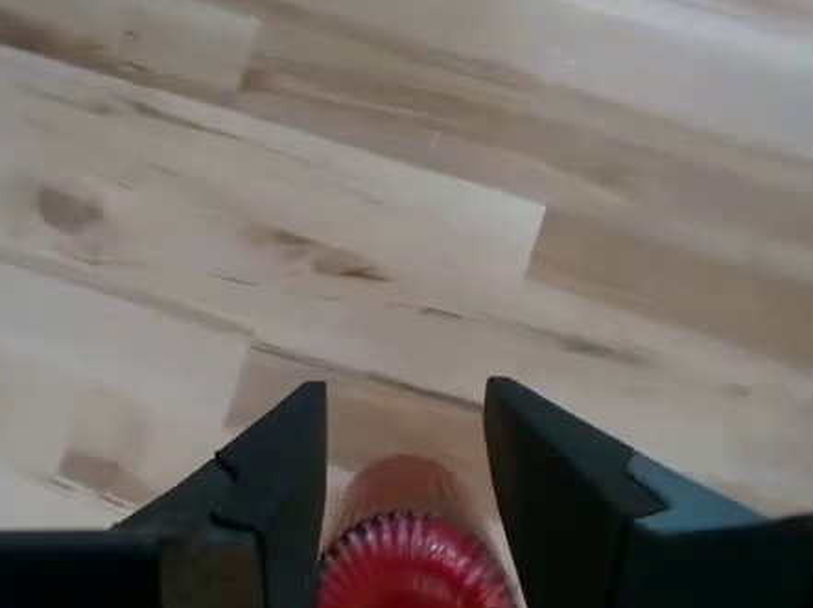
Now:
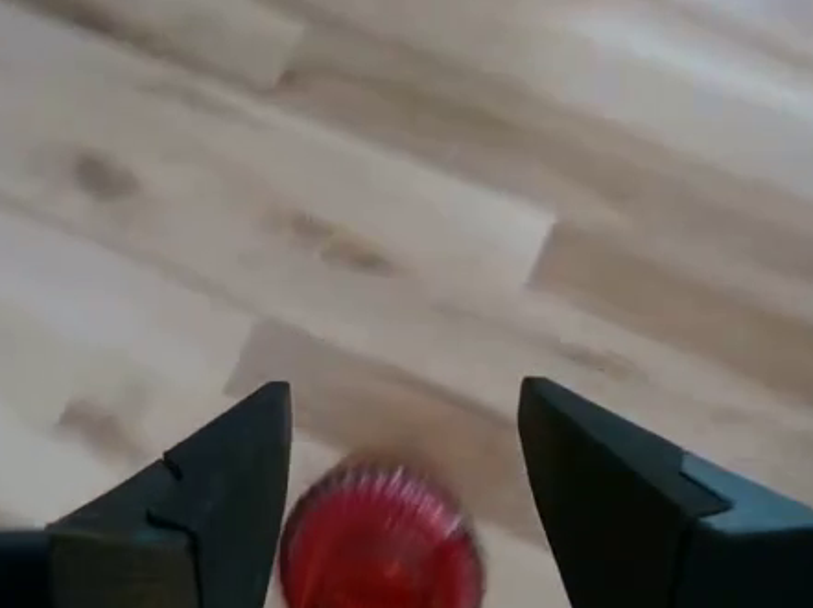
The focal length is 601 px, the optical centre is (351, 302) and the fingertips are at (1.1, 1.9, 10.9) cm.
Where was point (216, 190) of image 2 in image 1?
[186, 210]
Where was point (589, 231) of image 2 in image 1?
[583, 215]
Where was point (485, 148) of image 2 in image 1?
[468, 139]
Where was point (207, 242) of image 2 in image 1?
[185, 266]
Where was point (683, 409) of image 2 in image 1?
[690, 391]
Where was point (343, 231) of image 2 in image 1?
[325, 241]
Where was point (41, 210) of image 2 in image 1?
[6, 250]
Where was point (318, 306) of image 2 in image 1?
[309, 323]
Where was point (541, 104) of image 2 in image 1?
[524, 86]
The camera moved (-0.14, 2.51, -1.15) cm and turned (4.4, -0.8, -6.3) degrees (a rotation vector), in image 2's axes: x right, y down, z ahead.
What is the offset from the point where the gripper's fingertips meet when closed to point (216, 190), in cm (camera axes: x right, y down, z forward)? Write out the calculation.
Same point in image 1: (186, 210)
Lens distortion: small
With the camera's turn undone = (186, 210) rotated by (-4.4, 0.8, 6.3) degrees = (205, 240)
Parallax in y = 240 - 190 = 50 px
Pixels from centre = 240 - 302 = -62 px
Depth = (focal length * move down - pixels from centre * move ahead) / parallax = (601 * 2.51 - (-62) * (-1.15)) / 50 = (1508.51 - 71.3) / 50 = 1437.21 / 50 = 28.7 cm
Right of the camera = (x - centre x) * depth / focal length = (216 - 351) * 28.7 / 601 = -6.4 cm
Down from the camera = (y - centre y) * depth / focal length = (190 - 302) * 28.7 / 601 = -5.3 cm
Offset = (right, down, depth) - fingertips = (-6.4, -5.3, 28.7) - (1.1, 1.9, 10.9) = (-7.5, -7.2, 17.8) cm
Between the fingers? no
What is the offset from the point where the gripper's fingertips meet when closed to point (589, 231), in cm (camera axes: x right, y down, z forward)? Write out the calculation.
Same point in image 1: (583, 215)
Lens distortion: small
With the camera's turn undone = (583, 215) rotated by (-4.4, 0.8, 6.3) degrees = (597, 288)
Parallax in y = 288 - 231 = 57 px
Pixels from centre = 288 - 302 = -14 px
Depth = (focal length * move down - pixels from centre * move ahead) / parallax = (601 * 2.51 - (-14) * (-1.15)) / 57 = (1508.51 - 16.1) / 57 = 1492.41 / 57 = 26.2 cm
Right of the camera = (x - centre x) * depth / focal length = (589 - 351) * 26.2 / 601 = 10.4 cm
Down from the camera = (y - centre y) * depth / focal length = (231 - 302) * 26.2 / 601 = -3.1 cm
Offset = (right, down, depth) - fingertips = (10.4, -3.1, 26.2) - (1.1, 1.9, 10.9) = (9.3, -5.0, 15.3) cm
Between the fingers? no
